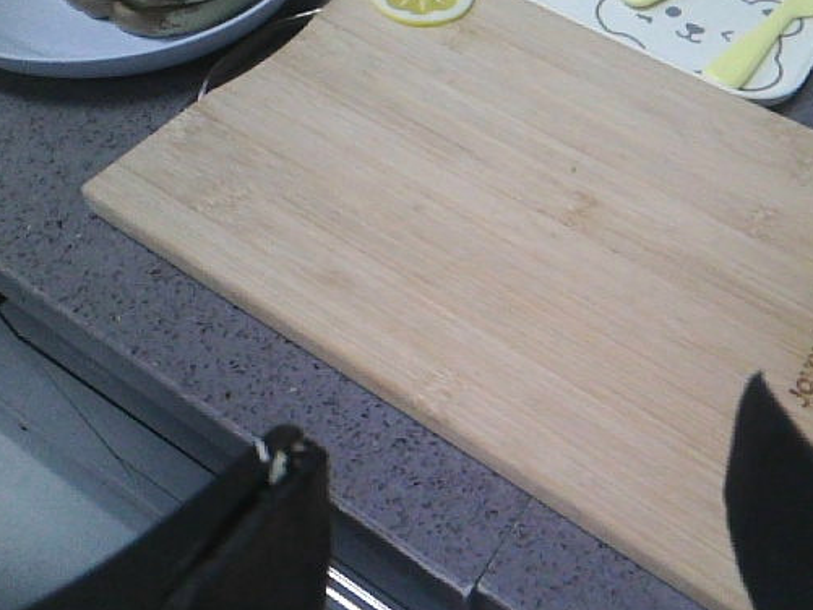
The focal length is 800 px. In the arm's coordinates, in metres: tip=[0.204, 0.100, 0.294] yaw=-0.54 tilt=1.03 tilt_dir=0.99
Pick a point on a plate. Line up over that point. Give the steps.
Plate: at (44, 38)
Going straight down, the gripper lands: below the image
Error right in the image ~ -0.241 m
Error up in the image ~ 0.313 m
Image right, in the arm's axes = (cos(yaw), sin(yaw)) = (cos(-0.54), sin(-0.54)) = (0.858, -0.514)
Image up, in the arm's axes = (-sin(yaw), cos(yaw)) = (0.514, 0.858)
Move = error right * image right + error up * image up = -0.241 * (0.858, -0.514) + 0.313 * (0.514, 0.858) = (-0.046, 0.392) m
Target = tip + move = (0.204, 0.100) + (-0.046, 0.392) = (0.158, 0.492) m
Length of the move = sqrt((-0.046)**2 + 0.392**2) = 0.395 m
Lined up before the move (within 0.02 m)? 0.395 >= 0.02, so no
